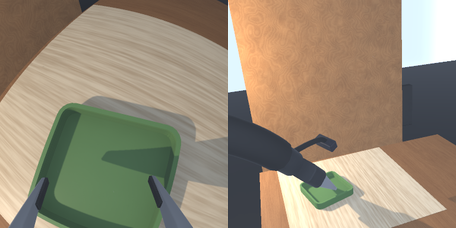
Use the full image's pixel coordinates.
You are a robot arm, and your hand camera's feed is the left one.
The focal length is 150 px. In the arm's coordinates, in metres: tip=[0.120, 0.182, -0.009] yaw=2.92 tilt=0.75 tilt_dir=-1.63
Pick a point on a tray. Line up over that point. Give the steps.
Tray: at (105, 168)
Going straight down, the gripper lands at: (103, 179)
Error right in the image ≈ 0.003 m
Error up in the image ≈ 0.011 m
Image right, in the arm's axes = (cos(yaw), sin(yaw)) = (cos(2.92), sin(2.92)) = (-0.976, 0.220)
Image up, in the arm's axes = (-sin(yaw), cos(yaw)) = (-0.220, -0.976)
Move = error right · image right + error up · image up = 0.003 · (-0.976, 0.220) + 0.011 · (-0.220, -0.976) = (-0.005, -0.010) m
New position = tip + move = (0.120, 0.182) + (-0.005, -0.010) = (0.115, 0.172) m
Length of the move = √((-0.005)² + (-0.010)²) = 0.011 m
Lined up before moving (within 0.02 m)? 0.011 < 0.02, so yes
